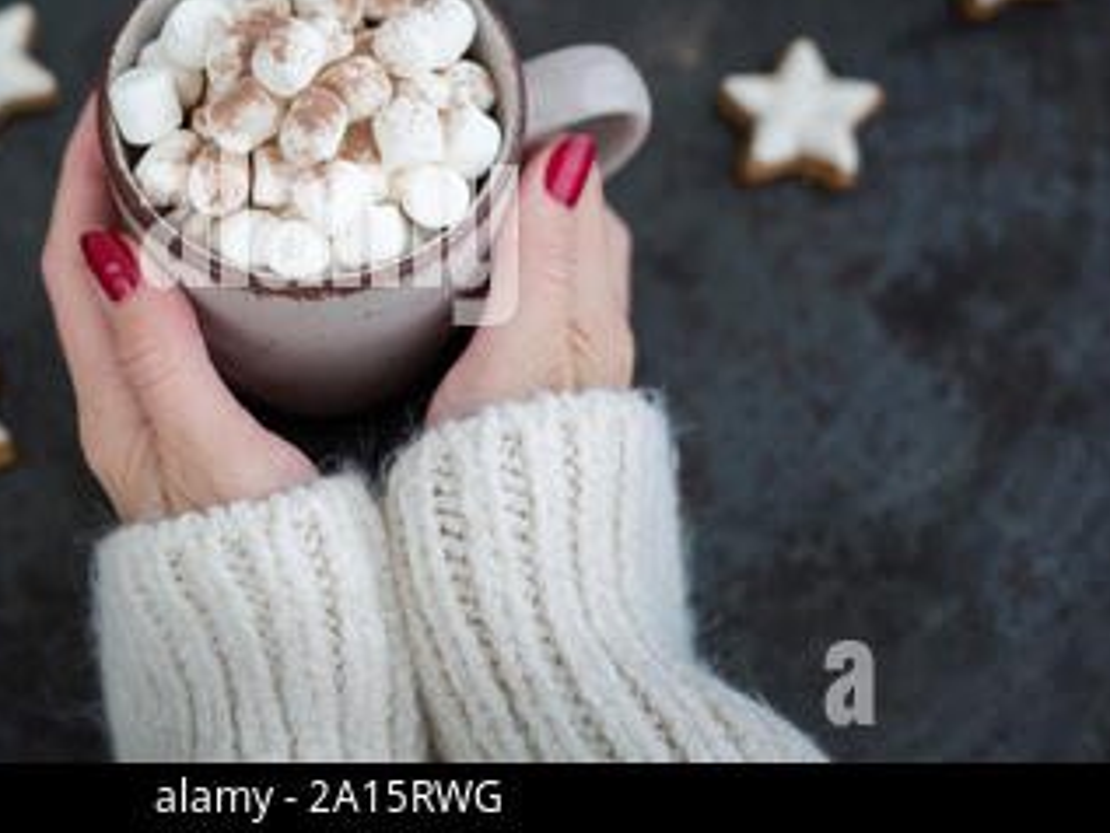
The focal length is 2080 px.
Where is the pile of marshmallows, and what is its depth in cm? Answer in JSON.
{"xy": [309, 110], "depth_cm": 40.6}
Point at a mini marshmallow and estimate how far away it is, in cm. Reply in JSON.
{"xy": [425, 36], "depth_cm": 41.4}
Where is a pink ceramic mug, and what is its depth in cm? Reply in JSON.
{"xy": [428, 281], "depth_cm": 42.9}
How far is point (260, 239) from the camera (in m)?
0.413
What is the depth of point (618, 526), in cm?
47.7
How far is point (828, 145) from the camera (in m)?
0.606
